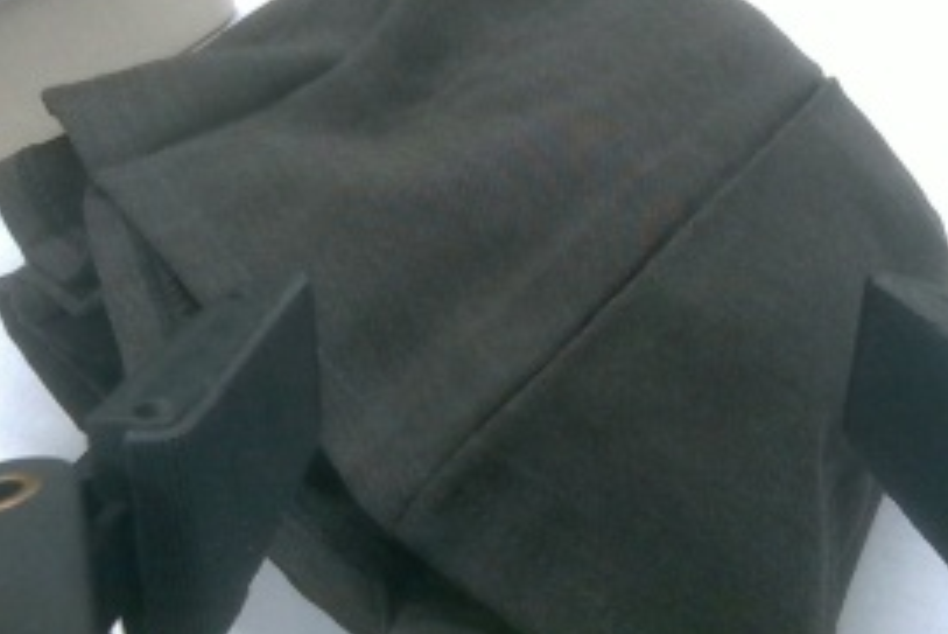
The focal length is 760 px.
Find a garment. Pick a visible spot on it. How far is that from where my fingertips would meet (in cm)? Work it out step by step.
Where the fingertips would meet: pixel (572, 321), depth ≈ 11.2 cm
Garment: pixel (512, 134), depth ≈ 17.5 cm
Forward = object depth − fingertip depth = 17.5 − 11.2 = 6.3 cm
Right of the fingertips ≈ -0.9 cm
Down from the fingertips ≈ -3.8 cm
Straight-line distance = √(forward² + right² + down²) = √(6.3² + (-0.9)² + (-3.8)²) = 7.4 cm
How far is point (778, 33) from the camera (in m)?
0.210
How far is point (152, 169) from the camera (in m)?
0.178
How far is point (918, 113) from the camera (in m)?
0.328
